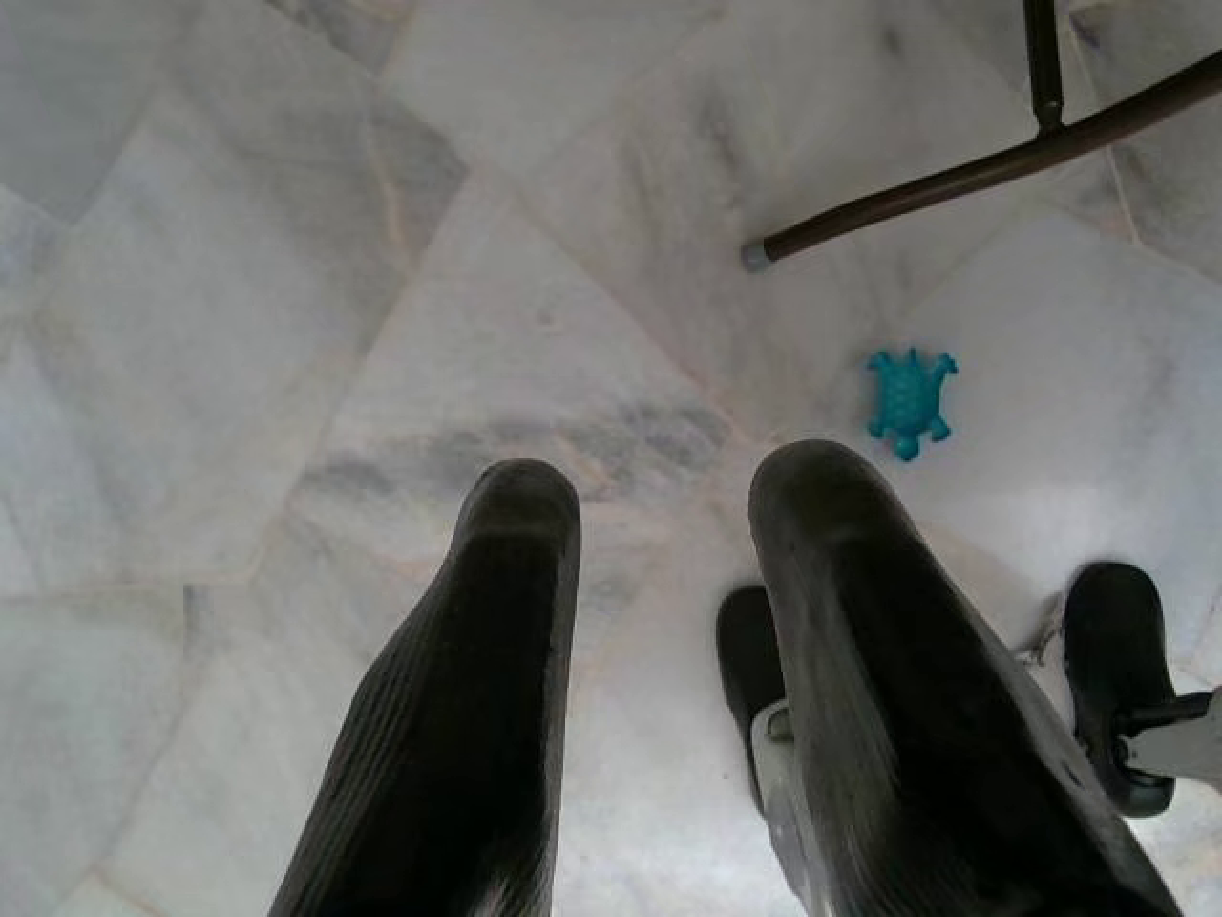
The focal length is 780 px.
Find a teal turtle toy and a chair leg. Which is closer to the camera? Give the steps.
Teal turtle toy: pixel (909, 398), depth ≈ 61.6 cm
Chair leg: pixel (953, 182), depth ≈ 49.4 cm
Comparison: 49.4 < 61.6
Closer: chair leg
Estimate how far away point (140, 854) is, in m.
0.67
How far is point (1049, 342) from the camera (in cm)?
61.8
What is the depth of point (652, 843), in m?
0.62
